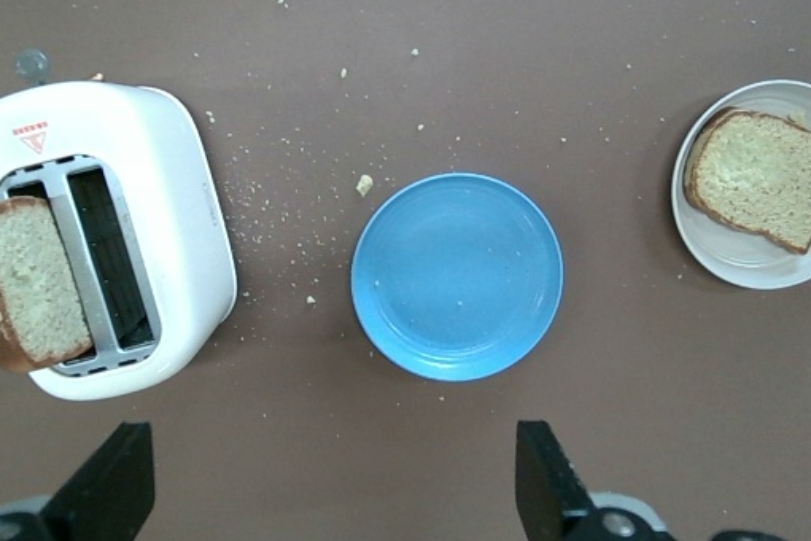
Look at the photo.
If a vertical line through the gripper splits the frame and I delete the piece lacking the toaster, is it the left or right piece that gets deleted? right
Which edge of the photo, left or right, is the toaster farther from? right
